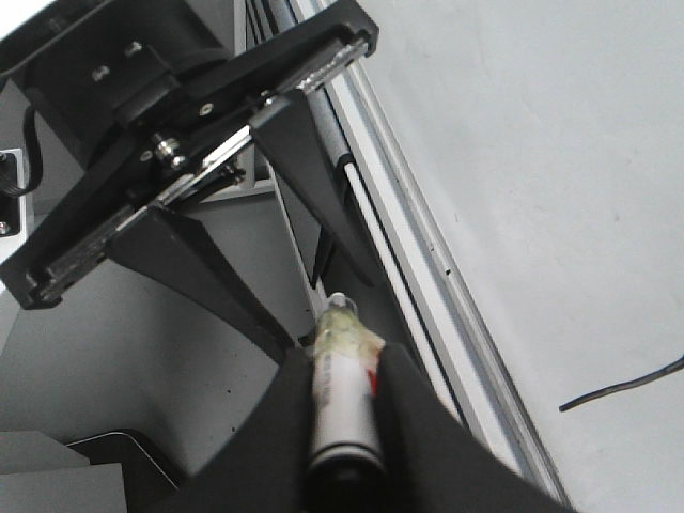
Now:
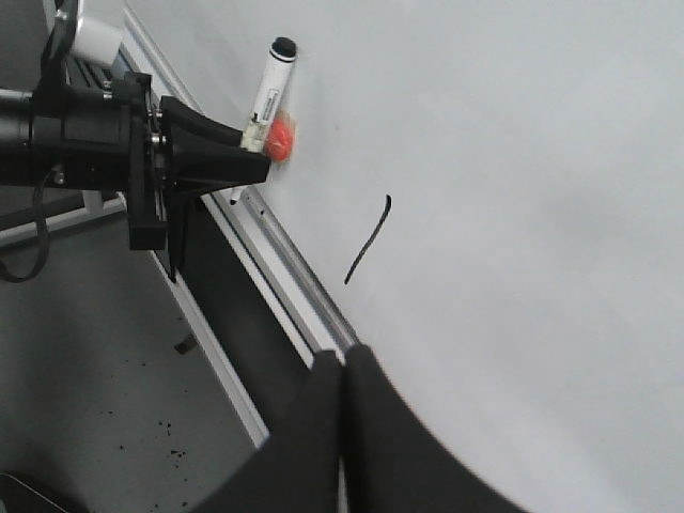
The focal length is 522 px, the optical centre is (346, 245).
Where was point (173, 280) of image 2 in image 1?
[313, 285]
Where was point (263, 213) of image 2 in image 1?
[449, 273]
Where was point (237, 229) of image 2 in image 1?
[407, 276]
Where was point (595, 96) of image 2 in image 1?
out of view
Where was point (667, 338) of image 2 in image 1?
out of view
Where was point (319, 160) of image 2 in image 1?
[564, 248]
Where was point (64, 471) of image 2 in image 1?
[179, 442]
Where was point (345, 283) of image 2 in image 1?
[561, 411]
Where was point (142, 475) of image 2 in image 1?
hidden
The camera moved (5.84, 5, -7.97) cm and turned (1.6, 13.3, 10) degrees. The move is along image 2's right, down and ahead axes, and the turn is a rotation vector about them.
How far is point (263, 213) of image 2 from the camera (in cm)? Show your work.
Same point in image 1: (449, 273)
Lens distortion: small
Without the rotation = (449, 273) rotated by (-1.6, -13.3, -10) degrees = (332, 279)
Disparity in x = 332 - 263 = 69 px
Pixels from centre = 332 - 346 = -14 px
Depth = (focal length * move right - pixels from centre * move ahead) / disparity = (522 * 5.84 - (-14) * (-7.97)) / 69 = (3048.48 - 111.58) / 69 = 2936.9 / 69 = 42.6 cm
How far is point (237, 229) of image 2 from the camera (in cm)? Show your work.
Same point in image 1: (407, 276)
Lens distortion: small
Without the rotation = (407, 276) rotated by (-1.6, -13.3, -10) degrees = (292, 290)
Disparity in y = 290 - 229 = 61 px
Pixels from centre = 290 - 245 = 45 px
Depth = (focal length * move down - pixels from centre * move ahead) / disparity = (522 * 5 - 45 * (-7.97)) / 61 = (2610 - (-358.65)) / 61 = 2968.65 / 61 = 48.7 cm
